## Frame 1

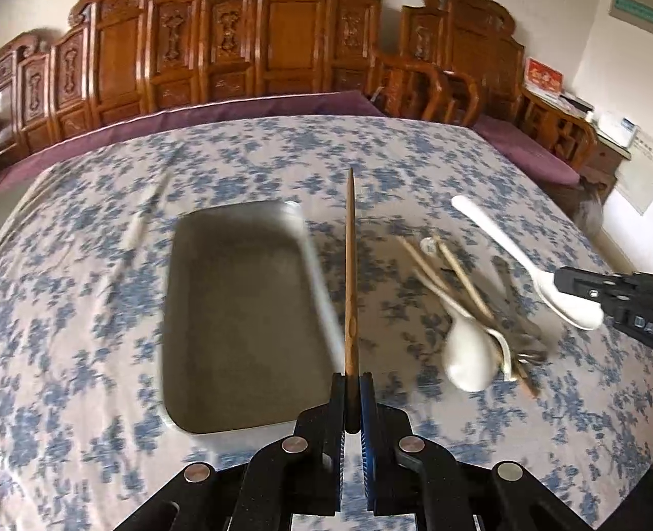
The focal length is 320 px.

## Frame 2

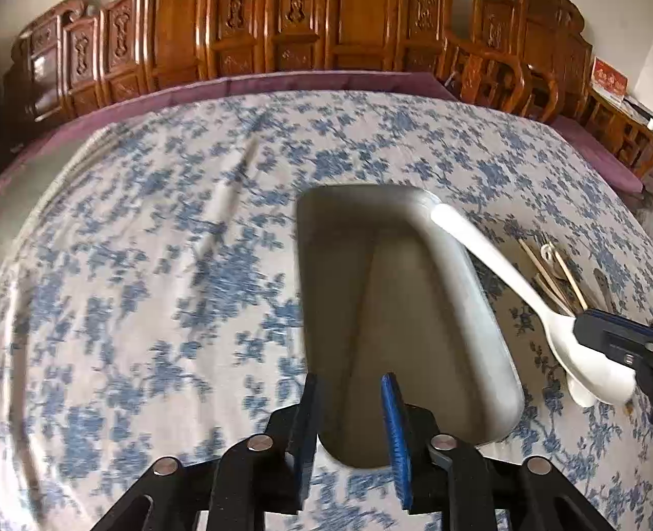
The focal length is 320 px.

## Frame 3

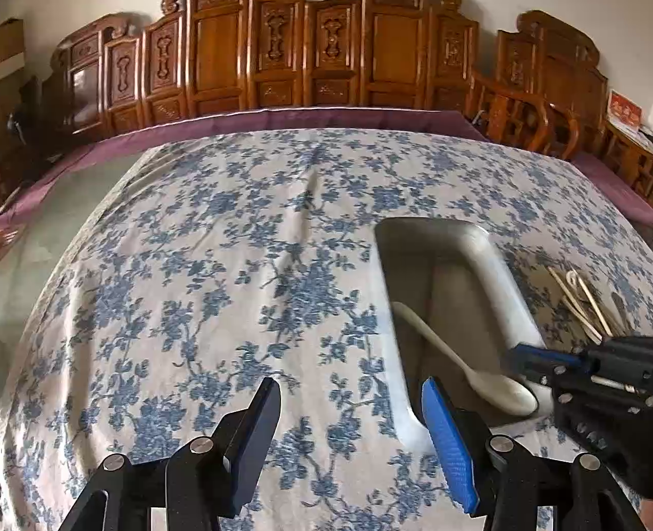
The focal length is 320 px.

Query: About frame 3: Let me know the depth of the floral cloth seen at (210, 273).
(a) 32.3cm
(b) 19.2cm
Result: a
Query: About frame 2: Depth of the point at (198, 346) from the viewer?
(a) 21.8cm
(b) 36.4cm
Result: a
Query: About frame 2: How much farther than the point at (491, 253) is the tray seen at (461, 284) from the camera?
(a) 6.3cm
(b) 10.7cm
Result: a
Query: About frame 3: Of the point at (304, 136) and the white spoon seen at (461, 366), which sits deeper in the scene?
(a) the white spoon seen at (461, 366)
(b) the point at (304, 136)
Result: b
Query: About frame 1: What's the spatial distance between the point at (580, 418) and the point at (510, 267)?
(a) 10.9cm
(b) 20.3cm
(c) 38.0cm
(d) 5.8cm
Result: b
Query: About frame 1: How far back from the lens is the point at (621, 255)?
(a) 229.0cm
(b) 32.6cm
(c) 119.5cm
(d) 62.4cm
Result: c
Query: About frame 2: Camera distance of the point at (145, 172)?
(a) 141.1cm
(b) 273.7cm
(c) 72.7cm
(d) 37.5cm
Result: d
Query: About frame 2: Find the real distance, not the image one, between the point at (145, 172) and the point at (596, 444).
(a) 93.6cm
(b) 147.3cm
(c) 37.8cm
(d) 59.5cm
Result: d
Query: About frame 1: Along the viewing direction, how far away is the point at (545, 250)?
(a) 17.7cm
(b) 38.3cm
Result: b
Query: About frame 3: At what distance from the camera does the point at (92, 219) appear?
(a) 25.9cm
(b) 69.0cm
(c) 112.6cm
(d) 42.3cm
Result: d
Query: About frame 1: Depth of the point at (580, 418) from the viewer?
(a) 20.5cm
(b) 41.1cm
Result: a
